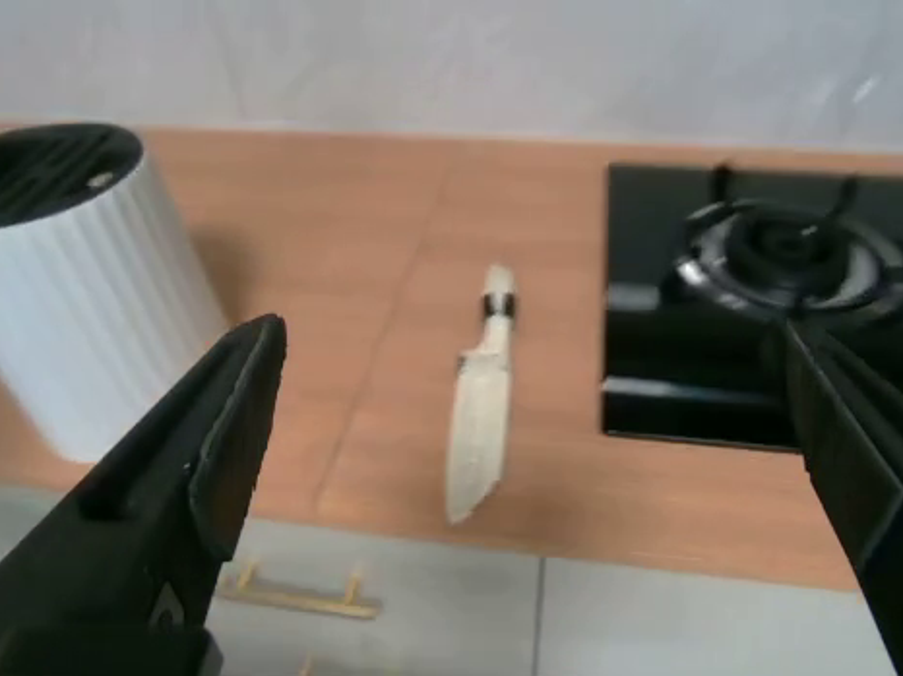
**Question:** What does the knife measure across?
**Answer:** 4.2 centimetres

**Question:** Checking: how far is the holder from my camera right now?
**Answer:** 37.0 centimetres

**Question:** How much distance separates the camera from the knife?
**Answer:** 47.0 centimetres

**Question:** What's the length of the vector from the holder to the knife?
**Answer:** 28.0 centimetres

